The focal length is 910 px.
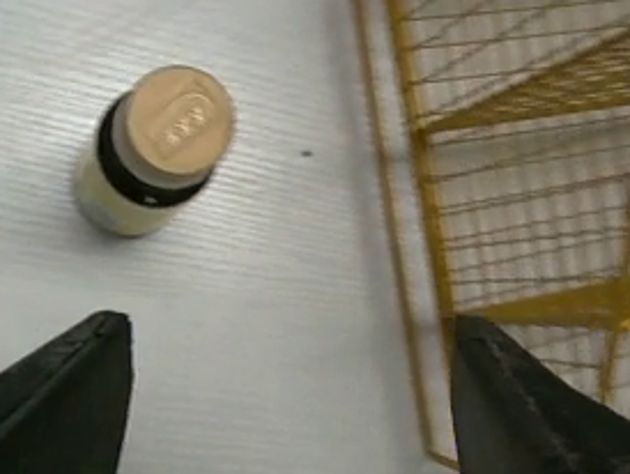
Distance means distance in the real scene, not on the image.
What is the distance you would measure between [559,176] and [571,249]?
0.114 ft

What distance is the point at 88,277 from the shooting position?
362mm

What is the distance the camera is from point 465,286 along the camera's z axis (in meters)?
0.406

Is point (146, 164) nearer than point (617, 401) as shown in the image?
Yes

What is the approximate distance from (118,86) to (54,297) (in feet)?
0.293

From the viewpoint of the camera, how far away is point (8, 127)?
357 mm

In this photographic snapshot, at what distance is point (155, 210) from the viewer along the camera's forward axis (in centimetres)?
28.0

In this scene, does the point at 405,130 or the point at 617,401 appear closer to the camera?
the point at 405,130

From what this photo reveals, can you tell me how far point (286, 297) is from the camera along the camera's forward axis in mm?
385

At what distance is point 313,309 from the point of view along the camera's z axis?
0.388 meters

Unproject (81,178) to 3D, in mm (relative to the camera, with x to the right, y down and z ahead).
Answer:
(-85, -21, 330)

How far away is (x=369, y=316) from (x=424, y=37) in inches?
5.02

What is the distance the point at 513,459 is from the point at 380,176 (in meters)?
0.306

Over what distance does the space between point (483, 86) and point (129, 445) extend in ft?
0.724

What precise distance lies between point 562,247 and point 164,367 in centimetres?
19.0

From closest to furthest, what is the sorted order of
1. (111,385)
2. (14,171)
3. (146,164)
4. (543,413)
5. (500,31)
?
(543,413) → (111,385) → (146,164) → (14,171) → (500,31)

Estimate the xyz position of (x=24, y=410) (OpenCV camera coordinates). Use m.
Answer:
(-0.032, 0.019, 0.099)

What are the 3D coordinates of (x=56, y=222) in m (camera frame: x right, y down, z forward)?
(-0.103, -0.006, 0.360)

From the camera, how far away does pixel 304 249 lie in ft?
1.274

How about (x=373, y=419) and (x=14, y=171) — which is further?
(x=373, y=419)

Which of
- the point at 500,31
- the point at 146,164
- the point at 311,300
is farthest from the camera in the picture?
the point at 500,31

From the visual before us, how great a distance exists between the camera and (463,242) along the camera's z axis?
40.5 cm

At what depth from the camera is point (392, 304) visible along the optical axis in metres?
0.398
